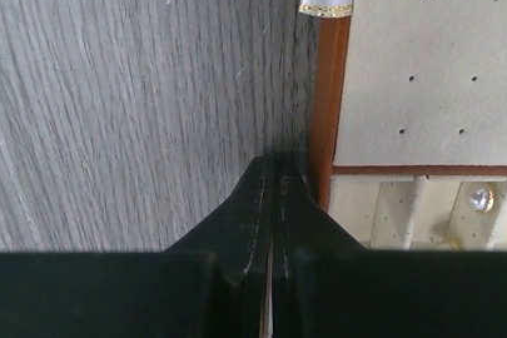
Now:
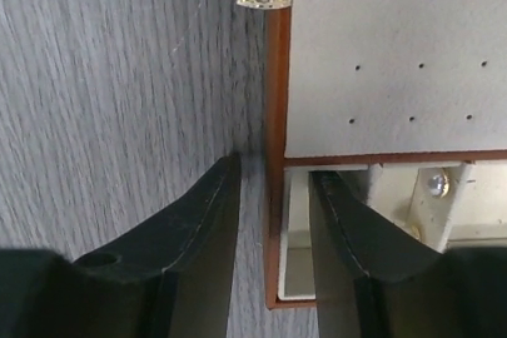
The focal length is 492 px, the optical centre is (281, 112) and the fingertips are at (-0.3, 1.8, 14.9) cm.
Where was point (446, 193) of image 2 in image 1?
[490, 208]
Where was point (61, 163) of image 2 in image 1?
[128, 182]
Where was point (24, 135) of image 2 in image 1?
[95, 155]
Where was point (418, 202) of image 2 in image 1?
[459, 216]
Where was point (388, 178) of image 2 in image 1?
[432, 191]
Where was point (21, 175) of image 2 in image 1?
[90, 193]
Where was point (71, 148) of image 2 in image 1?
[138, 168]
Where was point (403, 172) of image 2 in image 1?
[447, 185]
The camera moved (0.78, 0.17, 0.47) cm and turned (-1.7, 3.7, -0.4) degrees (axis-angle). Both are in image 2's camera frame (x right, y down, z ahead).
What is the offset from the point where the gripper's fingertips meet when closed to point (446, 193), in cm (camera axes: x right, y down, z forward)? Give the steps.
Match in image 1: (490, 208)
Lens distortion: small
Corrected for the turn = (490, 208) rotated by (1.7, -3.7, 0.4) degrees = (452, 192)
Parallax in x = 452 - 446 = 6 px, too small to triangulate
Depth by eye ~ 13.5 cm
Right of the camera = (x - centre x) * depth / focal length = (446 - 281) * 13.5 / 492 = 4.5 cm
Down from the camera = (y - centre y) * depth / focal length = (193 - 112) * 13.5 / 492 = 2.2 cm
From the fingertips = (right, down, depth) - fingertips = (4.5, 2.2, 13.5) - (-0.3, 1.8, 14.9) = (4.8, 0.4, -1.4) cm
Is that point where the fingertips would close? maybe
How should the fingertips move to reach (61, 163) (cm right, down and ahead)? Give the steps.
Match in image 1: (128, 182)
Lens distortion: small
Corrected for the turn = (128, 182) rotated by (1.7, -3.7, 0.4) degrees = (93, 167)
Parallax in x = 93 - 61 = 32 px
Pixels from centre = 93 - 281 = -188 px
Depth = (focal length * move right - pixels from centre * move ahead) / parallax = (492 * 0.78 - (-188) * 0.47) / 32 = (383.76 - (-88.36)) / 32 = 472.12 / 32 = 14.8 cm
Right of the camera = (x - centre x) * depth / focal length = (61 - 281) * 14.8 / 492 = -6.6 cm
Down from the camera = (y - centre y) * depth / focal length = (163 - 112) * 14.8 / 492 = 1.5 cm
From the fingertips = (right, down, depth) - fingertips = (-6.6, 1.5, 14.8) - (-0.3, 1.8, 14.9) = (-6.3, -0.3, -0.1) cm
Is that point where the fingertips would close? no
